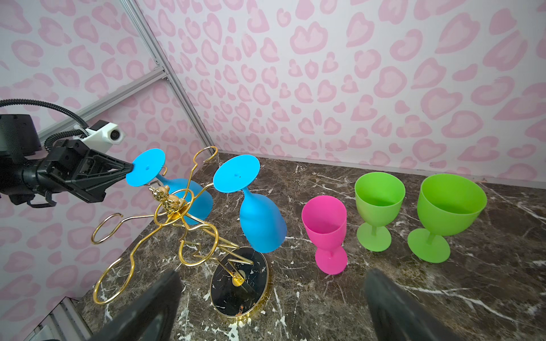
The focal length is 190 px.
Is it true or false that the thin blue disc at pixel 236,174 lies on the side of the pink cup at pixel 325,211 opposite the right? True
If the image's left-right axis were kept as is, which side of the green cup at pixel 380,189 would the thin blue disc be on: left or right? Left
